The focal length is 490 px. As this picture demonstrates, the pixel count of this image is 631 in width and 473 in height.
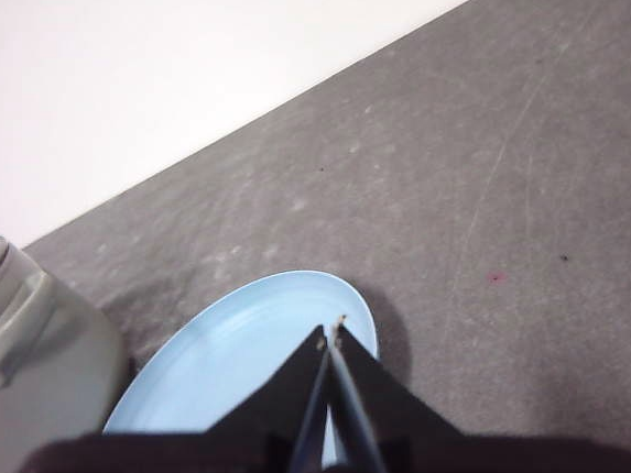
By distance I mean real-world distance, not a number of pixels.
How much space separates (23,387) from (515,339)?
277 mm

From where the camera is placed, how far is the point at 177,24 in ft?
2.34

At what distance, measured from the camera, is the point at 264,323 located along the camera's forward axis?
35.7 cm

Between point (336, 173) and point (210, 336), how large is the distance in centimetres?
20.6

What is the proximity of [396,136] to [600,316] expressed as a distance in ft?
0.94

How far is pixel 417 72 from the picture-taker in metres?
0.57

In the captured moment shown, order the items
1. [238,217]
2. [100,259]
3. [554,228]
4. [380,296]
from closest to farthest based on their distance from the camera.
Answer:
[554,228]
[380,296]
[238,217]
[100,259]

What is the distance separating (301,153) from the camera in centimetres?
57.6

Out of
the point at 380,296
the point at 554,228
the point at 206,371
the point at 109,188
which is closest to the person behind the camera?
the point at 554,228

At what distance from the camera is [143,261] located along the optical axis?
58.9 cm

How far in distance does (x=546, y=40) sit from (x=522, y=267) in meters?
0.29

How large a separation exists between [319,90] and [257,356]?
48.3 centimetres

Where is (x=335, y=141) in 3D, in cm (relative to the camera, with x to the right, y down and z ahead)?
(2.2, -10.6, 55.1)

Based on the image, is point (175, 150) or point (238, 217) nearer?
point (238, 217)

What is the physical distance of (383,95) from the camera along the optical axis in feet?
1.88

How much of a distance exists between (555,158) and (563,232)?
7.3 centimetres

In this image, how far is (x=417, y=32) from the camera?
677 millimetres

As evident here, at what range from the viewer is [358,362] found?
0.10 m

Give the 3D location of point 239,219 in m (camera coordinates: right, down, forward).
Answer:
(-0.081, -0.018, 0.532)

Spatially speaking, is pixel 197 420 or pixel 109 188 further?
pixel 109 188

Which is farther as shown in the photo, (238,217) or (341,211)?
(238,217)

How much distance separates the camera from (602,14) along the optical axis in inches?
17.13

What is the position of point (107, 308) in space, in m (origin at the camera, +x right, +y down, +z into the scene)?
(-0.222, 0.077, 0.540)
